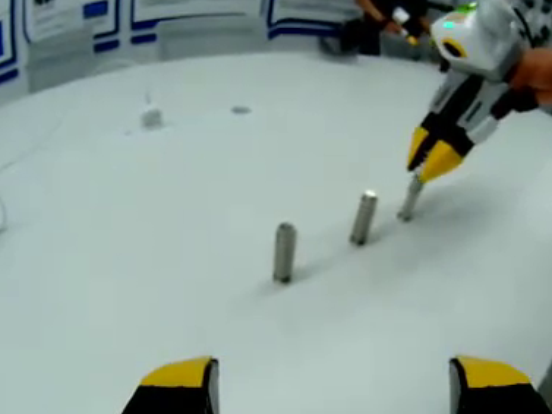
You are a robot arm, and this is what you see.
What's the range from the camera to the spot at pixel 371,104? I'd estimate 26.2 in.
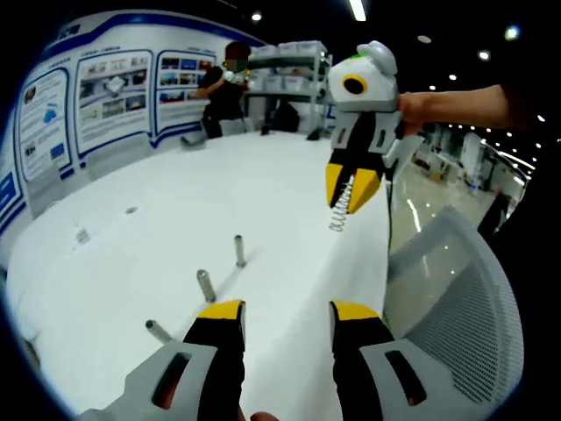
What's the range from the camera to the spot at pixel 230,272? I'd estimate 10.7 in.
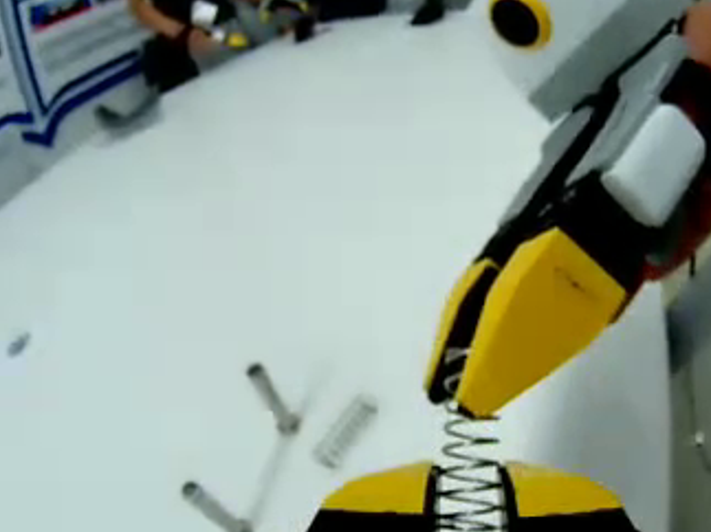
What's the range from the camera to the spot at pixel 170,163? I'd estimate 28.4 in.
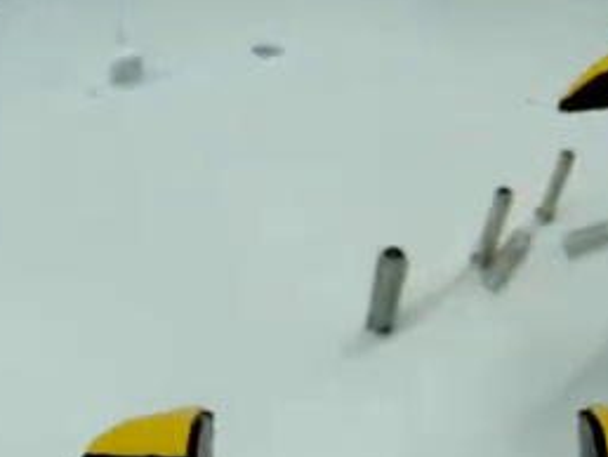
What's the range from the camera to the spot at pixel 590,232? I'd estimate 12.5 in.
